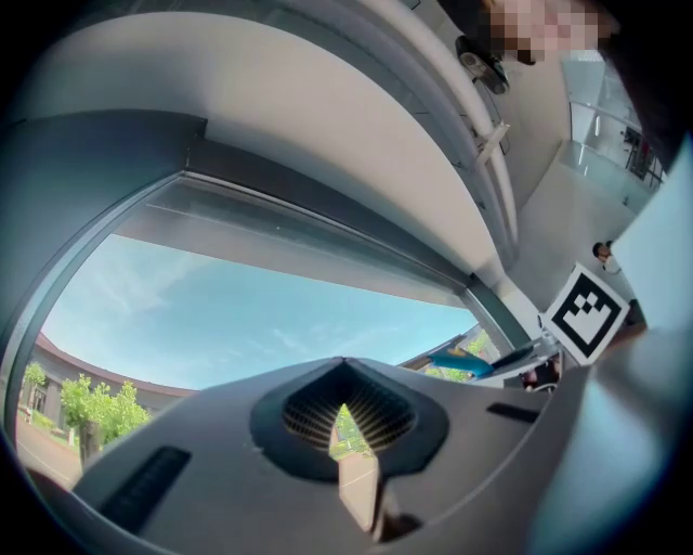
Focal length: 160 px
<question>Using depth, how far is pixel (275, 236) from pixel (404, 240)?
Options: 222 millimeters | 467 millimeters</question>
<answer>467 millimeters</answer>
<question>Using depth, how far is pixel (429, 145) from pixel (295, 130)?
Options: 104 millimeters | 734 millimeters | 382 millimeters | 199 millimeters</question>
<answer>382 millimeters</answer>
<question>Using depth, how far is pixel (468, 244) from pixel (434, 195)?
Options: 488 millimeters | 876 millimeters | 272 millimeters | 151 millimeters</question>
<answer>488 millimeters</answer>
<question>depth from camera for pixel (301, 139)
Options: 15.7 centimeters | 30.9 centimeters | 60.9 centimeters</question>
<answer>30.9 centimeters</answer>
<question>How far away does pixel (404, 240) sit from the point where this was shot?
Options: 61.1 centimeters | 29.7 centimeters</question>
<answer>61.1 centimeters</answer>
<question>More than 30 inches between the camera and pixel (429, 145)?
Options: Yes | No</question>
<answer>No</answer>
